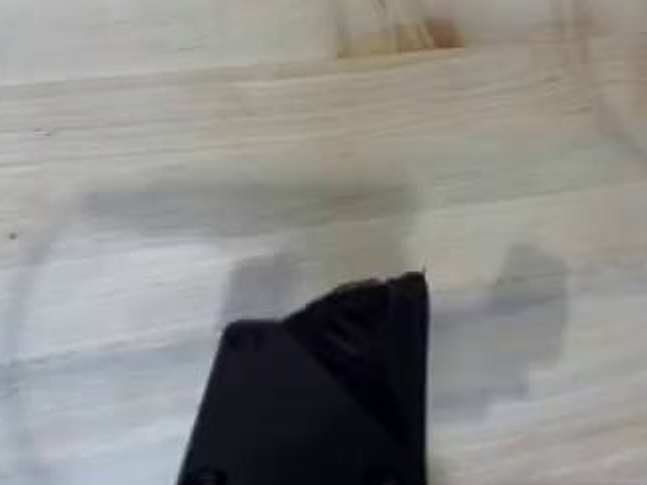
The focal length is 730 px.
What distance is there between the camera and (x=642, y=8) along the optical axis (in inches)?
16.80

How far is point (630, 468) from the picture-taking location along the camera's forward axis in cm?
42.9

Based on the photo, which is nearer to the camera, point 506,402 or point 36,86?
point 36,86

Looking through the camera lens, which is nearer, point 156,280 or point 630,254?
point 156,280

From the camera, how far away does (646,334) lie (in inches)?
16.88

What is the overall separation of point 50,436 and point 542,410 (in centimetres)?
27.0

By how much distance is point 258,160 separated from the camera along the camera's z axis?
1.332 feet

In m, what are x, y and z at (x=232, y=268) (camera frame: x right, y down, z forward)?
(-0.048, 0.014, 0.405)

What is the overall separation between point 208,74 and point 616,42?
9.53 inches

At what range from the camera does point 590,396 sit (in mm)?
426

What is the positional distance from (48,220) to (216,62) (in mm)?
119

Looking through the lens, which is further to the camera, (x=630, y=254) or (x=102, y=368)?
(x=630, y=254)

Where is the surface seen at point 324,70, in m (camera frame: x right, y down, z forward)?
(0.001, -0.096, 0.409)

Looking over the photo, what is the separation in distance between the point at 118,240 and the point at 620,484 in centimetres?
32.5

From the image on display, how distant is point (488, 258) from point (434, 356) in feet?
0.214

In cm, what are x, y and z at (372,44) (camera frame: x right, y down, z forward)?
(2.8, -11.2, 41.1)

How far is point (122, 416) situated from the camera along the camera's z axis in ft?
1.314

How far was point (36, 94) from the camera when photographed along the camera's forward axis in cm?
39.5

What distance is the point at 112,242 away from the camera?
39.9cm

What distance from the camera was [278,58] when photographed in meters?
0.406

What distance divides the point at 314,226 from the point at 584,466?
0.717 feet
